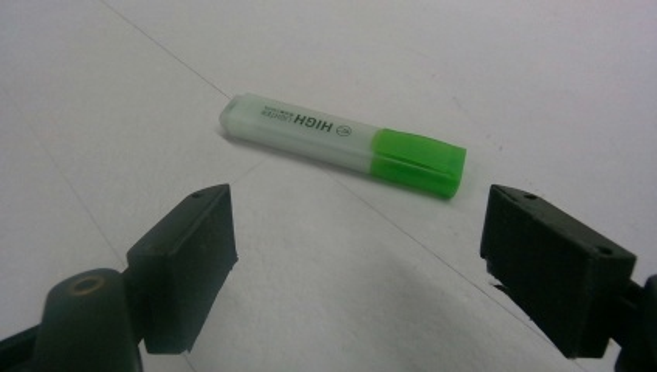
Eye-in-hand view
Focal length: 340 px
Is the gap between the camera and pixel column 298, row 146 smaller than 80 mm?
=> no
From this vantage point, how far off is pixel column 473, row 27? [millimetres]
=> 230 mm
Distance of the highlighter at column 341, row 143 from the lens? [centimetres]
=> 15.5 cm
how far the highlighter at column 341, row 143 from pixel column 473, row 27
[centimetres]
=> 14.9 cm
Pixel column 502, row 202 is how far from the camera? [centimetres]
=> 8.6 cm
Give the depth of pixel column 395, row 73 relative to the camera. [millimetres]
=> 204 mm
